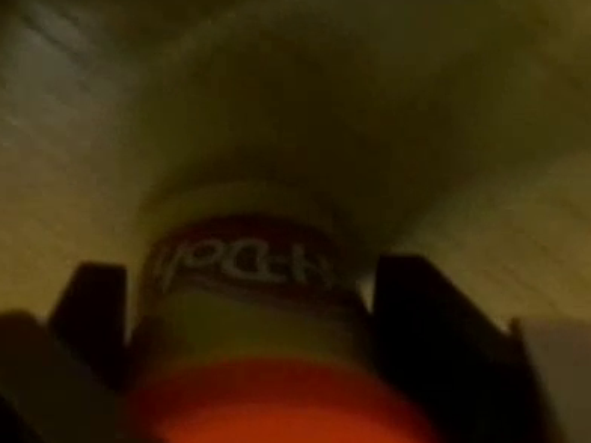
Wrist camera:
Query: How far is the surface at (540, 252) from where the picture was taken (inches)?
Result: 7.7
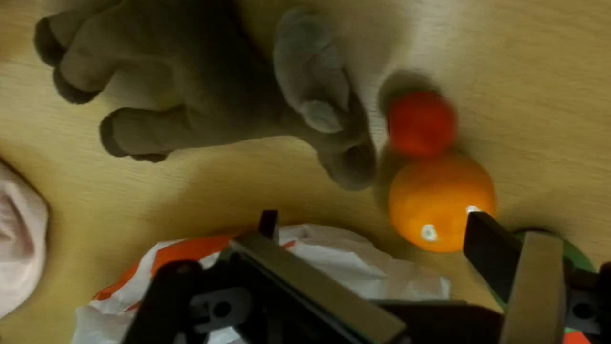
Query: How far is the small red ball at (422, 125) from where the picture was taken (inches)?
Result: 8.6
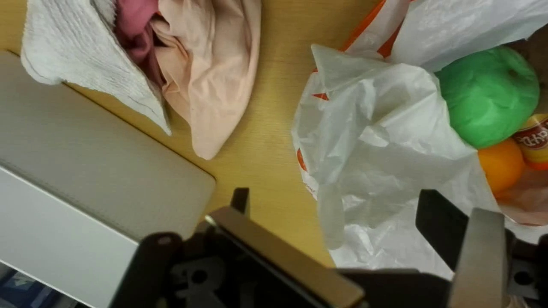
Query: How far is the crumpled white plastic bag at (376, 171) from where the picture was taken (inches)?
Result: 9.2
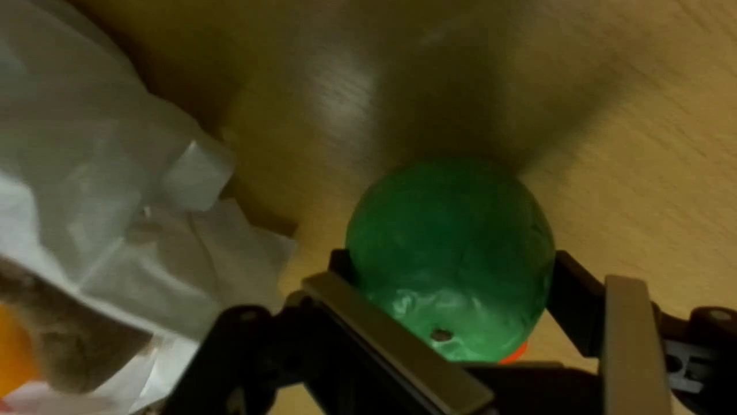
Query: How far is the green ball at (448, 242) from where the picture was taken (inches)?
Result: 4.9
